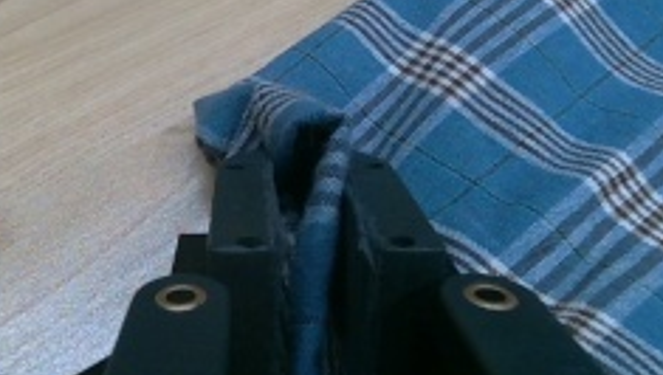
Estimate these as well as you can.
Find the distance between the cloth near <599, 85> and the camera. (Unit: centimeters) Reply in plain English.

The depth is 13.1 centimetres.

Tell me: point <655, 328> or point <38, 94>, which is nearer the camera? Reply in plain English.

Pretty sure it's point <655, 328>.

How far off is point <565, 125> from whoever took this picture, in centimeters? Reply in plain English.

12.0 centimetres.

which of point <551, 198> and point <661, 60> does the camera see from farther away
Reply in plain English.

The farther one is point <661, 60>.

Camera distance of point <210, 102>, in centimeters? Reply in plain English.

Around 12.1 centimetres.

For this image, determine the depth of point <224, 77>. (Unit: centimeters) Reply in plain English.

It's about 13.4 centimetres away.

